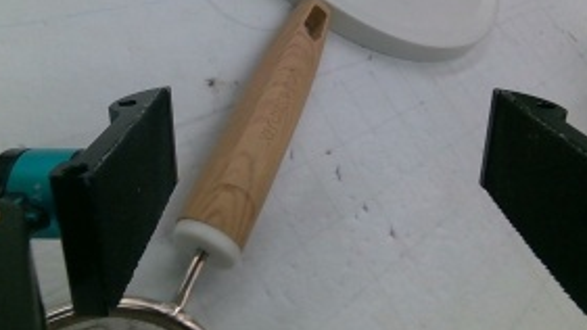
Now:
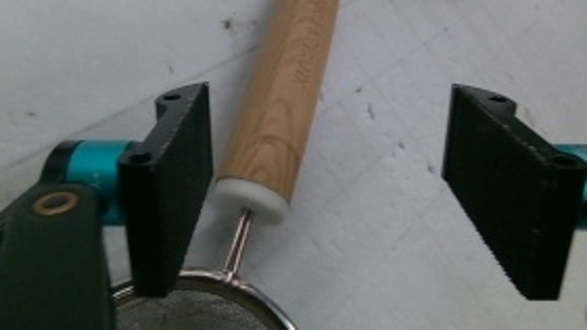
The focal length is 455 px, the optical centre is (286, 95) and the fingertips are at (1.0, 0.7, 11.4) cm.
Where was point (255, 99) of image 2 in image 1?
[223, 150]
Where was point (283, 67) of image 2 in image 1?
[251, 124]
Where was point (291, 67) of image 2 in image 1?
[259, 125]
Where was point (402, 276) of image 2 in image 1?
out of view
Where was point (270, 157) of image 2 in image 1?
[228, 204]
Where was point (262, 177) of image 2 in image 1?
[218, 221]
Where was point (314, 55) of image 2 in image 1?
[283, 116]
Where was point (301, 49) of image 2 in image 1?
[271, 109]
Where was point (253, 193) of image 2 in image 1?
[208, 235]
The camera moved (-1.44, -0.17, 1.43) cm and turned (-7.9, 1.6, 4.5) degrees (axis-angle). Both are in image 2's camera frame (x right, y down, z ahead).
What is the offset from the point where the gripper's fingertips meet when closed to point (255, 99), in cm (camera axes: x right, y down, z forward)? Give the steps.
Match in image 1: (223, 150)
Lens distortion: small
Without the rotation = (223, 150) rotated by (7.9, -1.6, -4.5) degrees = (213, 92)
Disparity in x = 213 - 255 = -42 px
Pixels from centre = 213 - 286 = -73 px
Depth = (focal length × move right - pixels from centre × move ahead) / disparity = (455 × (-1.44) - (-73) × 1.43) / (-42) = (-655.2 - (-104.39)) / (-42) = -550.81 / (-42) = 13.1 cm
Right of the camera = (x - centre x) × depth / focal length = (255 - 286) × 13.1 / 455 = -0.9 cm
Down from the camera = (y - centre y) × depth / focal length = (99 - 95) × 13.1 / 455 = 0.1 cm
From the fingertips = (right, down, depth) - fingertips = (-0.9, 0.1, 13.1) - (1.0, 0.7, 11.4) = (-1.9, -0.6, 1.7) cm
Between the fingers? no
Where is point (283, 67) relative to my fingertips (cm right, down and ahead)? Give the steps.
Match in image 1: (251, 124)
Lens distortion: small
Without the rotation = (251, 124) rotated by (7.9, -1.6, -4.5) degrees = (238, 64)
Disparity in x = 238 - 283 = -45 px
Pixels from centre = 238 - 286 = -48 px
Depth = (focal length × move right - pixels from centre × move ahead) / disparity = (455 × (-1.44) - (-48) × 1.43) / (-45) = (-655.2 - (-68.64)) / (-45) = -586.56 / (-45) = 13.0 cm
Right of the camera = (x - centre x) × depth / focal length = (283 - 286) × 13.0 / 455 = -0.1 cm
Down from the camera = (y - centre y) × depth / focal length = (67 - 95) × 13.0 / 455 = -0.8 cm
From the fingertips = (right, down, depth) - fingertips = (-0.1, -0.8, 13.0) - (1.0, 0.7, 11.4) = (-1.1, -1.5, 1.6) cm
Between the fingers? no
